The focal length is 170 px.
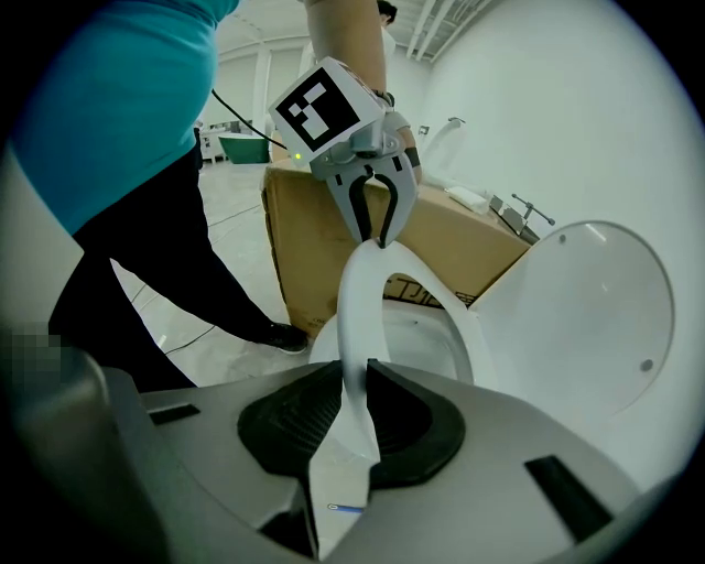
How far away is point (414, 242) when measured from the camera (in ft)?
1.07

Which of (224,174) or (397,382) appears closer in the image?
(397,382)

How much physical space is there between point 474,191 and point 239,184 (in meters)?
2.71

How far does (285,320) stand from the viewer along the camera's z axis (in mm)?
756

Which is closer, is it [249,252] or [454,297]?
[454,297]

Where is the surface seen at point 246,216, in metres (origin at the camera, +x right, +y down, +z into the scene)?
(-1.003, -0.587, 1.325)

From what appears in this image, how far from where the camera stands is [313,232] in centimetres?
33.5

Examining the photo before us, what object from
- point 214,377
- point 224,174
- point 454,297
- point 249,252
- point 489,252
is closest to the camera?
point 489,252

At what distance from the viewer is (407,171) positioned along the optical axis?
14.4 cm

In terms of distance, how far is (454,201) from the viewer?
0.39 m

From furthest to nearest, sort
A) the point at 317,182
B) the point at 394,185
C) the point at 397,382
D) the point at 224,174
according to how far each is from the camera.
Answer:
the point at 224,174
the point at 317,182
the point at 394,185
the point at 397,382

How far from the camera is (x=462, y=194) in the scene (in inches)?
14.86

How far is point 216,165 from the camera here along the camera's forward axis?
2.67 metres

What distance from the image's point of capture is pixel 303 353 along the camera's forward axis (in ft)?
2.22

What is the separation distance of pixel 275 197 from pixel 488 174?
109.3 cm

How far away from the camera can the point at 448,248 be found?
1.059 ft

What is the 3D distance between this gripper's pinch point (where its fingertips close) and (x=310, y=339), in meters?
0.68

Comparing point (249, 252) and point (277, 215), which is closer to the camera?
point (277, 215)

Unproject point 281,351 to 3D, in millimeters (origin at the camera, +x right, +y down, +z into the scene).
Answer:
(-319, 314, 657)

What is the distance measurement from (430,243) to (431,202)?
0.290ft

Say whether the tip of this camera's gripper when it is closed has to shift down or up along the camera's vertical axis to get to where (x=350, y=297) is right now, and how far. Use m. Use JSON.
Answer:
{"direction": "up", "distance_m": 0.038}

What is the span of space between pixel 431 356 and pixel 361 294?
44.1 centimetres

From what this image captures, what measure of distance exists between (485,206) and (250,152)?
423.8cm

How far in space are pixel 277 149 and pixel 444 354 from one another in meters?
3.86

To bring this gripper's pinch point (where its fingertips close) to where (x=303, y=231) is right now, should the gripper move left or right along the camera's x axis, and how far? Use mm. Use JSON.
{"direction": "left", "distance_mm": 101}

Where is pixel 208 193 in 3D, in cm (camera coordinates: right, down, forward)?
(-191.8, -113.9, 161.9)

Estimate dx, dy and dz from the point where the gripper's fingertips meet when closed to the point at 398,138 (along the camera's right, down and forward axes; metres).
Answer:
(0.047, -0.182, 0.016)
